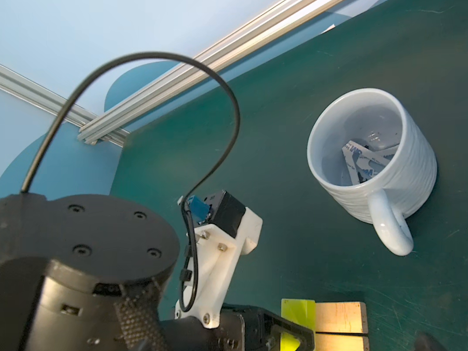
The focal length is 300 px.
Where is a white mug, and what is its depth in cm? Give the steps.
Pixel: (367, 116)
Endpoints: (324, 110), (423, 203)
Size in pixels = sqrt((423 - 324)^2 + (203 - 110)^2) = 136 px
Actual size ≈ 12.1 cm
Depth = focal length * actual size / size in pixels = 300 * 12.1 / 136 = 26.7 cm
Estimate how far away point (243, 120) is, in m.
0.503
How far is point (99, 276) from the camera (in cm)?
11.2
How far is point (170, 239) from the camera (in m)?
0.143
